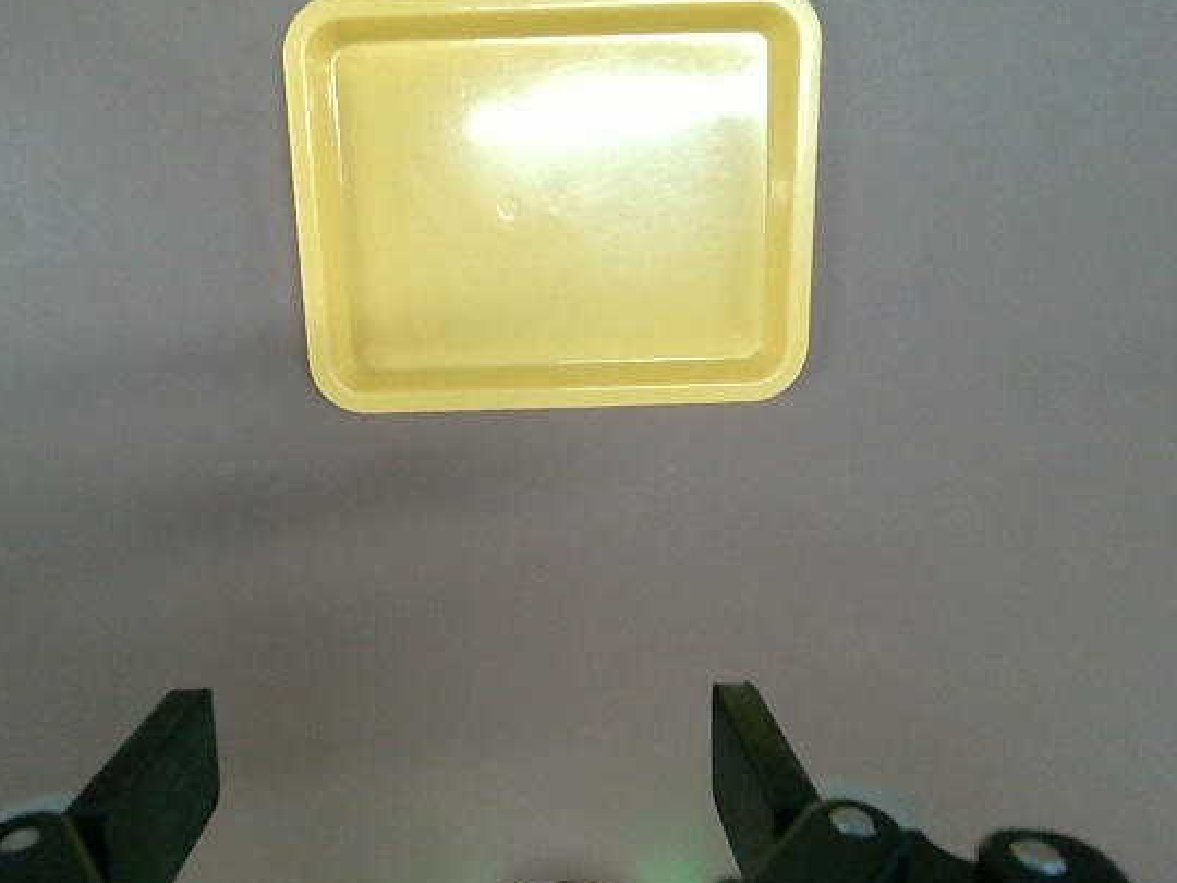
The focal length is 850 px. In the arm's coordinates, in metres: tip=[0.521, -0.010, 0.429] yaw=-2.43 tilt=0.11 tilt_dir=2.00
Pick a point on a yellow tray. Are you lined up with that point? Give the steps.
Yellow tray: pixel (554, 182)
Spot straight below the gripper: (516, 344)
Gap right in the image ≈ 0.027 m
Gap up in the image ≈ 0.109 m
Image right, in the arm's axes = (cos(yaw), sin(yaw)) = (cos(-2.43), sin(-2.43)) = (-0.757, -0.653)
Image up, in the arm's axes = (-sin(yaw), cos(yaw)) = (0.653, -0.757)
Move = gap right × image right + gap up × image up = 0.027 × (-0.757, -0.653) + 0.109 × (0.653, -0.757) = (0.051, -0.100) m
Target = tip + move = (0.521, -0.010) + (0.051, -0.100) = (0.572, -0.110) m
Length of the move = √(0.051² + (-0.100)²) = 0.112 m
Lined up (within 0.02 m)? 0.112 ≥ 0.02, so no
